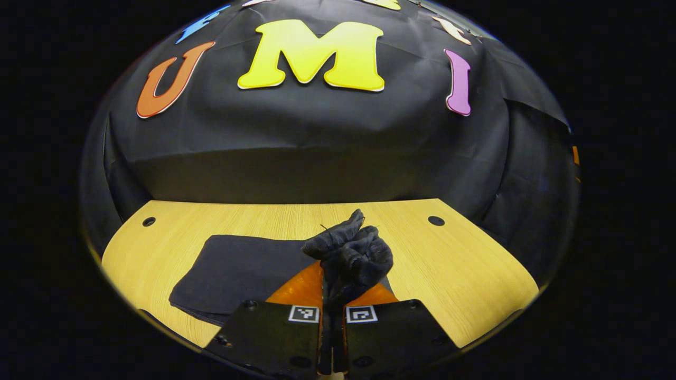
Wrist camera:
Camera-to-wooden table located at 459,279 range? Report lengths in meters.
0.216 m
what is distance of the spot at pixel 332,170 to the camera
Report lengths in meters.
0.419 m
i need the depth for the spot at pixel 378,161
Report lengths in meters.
0.422 m
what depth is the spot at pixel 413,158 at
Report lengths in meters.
0.431 m
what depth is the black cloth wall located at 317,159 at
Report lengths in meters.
0.392 m
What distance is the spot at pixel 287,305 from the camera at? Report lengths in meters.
0.066 m
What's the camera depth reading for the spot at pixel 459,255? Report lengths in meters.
0.279 m
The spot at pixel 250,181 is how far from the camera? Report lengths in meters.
0.390 m
